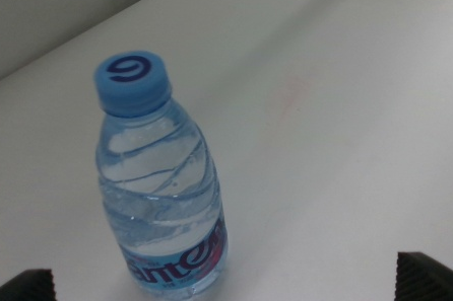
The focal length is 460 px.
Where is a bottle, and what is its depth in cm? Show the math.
Location: (187, 249)
Edge pixels: (99, 186), (213, 164)
Apparent size = √((213 - 99)² + (186 - 164)²) = 116 px
True size ≈ 5.9 cm
Distance from the camera = focal length × true size / apparent size = 460 × 5.9 / 116 = 23.4 cm
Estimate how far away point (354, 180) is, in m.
0.338
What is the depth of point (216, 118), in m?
0.390
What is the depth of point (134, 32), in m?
0.491
